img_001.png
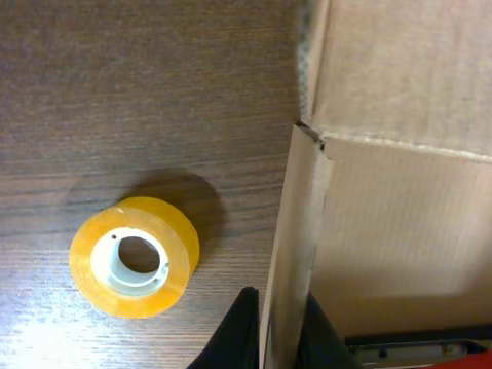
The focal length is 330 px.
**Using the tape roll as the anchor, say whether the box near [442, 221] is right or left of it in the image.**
Right.

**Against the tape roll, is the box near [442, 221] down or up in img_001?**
Up.

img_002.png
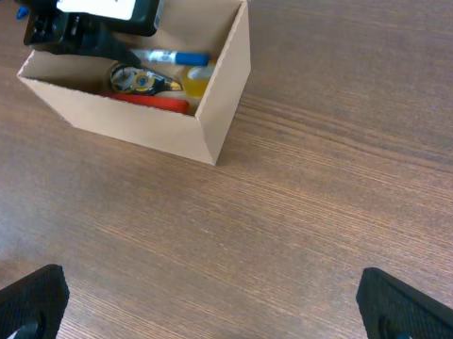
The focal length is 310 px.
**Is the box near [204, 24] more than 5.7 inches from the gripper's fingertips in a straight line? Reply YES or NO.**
YES.

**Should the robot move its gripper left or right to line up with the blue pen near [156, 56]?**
Left.

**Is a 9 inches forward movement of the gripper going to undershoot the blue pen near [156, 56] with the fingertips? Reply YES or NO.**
YES.

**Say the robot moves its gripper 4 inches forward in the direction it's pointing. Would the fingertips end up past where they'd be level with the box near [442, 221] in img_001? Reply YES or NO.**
YES.

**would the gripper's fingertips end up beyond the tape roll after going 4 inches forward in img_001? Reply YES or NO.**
YES.

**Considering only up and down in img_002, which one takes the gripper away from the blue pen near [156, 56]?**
Down.

